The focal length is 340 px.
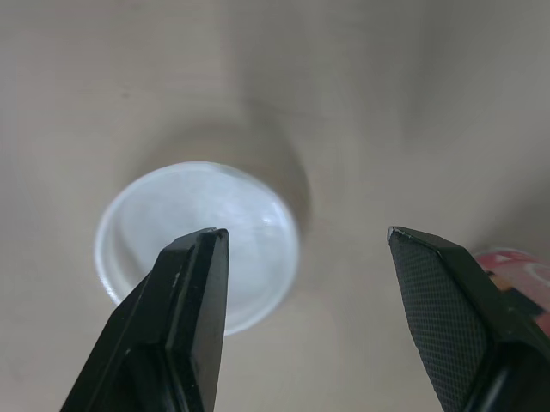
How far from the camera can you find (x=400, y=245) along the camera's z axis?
97 millimetres

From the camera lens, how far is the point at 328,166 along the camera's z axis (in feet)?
0.428

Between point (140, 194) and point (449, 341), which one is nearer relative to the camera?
point (449, 341)

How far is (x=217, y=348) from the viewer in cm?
7.4

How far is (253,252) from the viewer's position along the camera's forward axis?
135mm

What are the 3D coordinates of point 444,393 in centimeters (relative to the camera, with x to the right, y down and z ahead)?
(3.6, 3.9, 7.0)

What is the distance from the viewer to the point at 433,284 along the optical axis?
0.075 meters

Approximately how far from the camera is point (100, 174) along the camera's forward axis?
4.73 inches

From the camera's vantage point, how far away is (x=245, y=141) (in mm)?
123

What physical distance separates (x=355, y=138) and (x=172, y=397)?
10.3 cm

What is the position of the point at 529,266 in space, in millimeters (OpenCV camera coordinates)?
(108, 25, 141)

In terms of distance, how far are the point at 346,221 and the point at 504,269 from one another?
0.070 meters

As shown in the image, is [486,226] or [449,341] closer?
[449,341]

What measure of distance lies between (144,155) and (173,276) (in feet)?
0.219

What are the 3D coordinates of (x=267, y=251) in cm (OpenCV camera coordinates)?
(-0.3, 1.8, 13.5)

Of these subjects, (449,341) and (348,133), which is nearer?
(449,341)

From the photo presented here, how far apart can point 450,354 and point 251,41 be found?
0.346 ft

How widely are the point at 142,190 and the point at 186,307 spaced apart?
0.241ft

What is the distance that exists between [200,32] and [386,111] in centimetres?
7.1

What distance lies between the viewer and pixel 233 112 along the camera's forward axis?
0.392ft

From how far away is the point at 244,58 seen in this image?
0.374 ft
